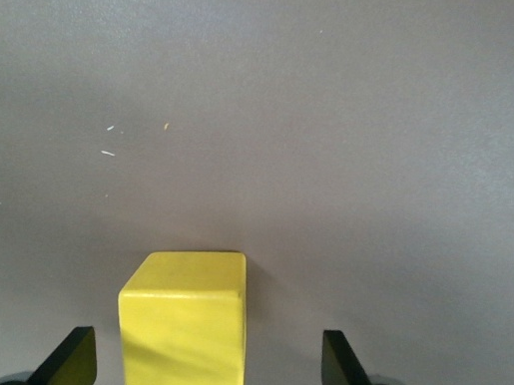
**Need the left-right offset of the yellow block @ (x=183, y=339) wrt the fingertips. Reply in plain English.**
I need to move sideways to line up with the yellow block @ (x=183, y=339), and the move is 1.1 cm to the left.

